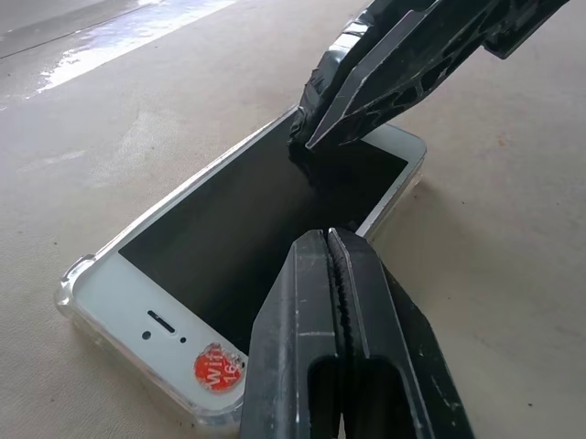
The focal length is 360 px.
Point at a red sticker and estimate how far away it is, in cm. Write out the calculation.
Pixel: (218, 366)
Edges: (201, 352), (234, 385)
Size in the image = sqrt((234 - 201)^2 + (385 - 352)^2) = 47 px
Physical size ≈ 1.1 cm
Depth = focal length * physical size / size in the image = 360 * 1.1 / 47 = 8.4 cm
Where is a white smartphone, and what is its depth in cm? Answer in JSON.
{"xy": [176, 290], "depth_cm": 9.6}
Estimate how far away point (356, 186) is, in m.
0.13
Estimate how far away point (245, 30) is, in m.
0.21
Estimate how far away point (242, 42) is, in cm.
20.3
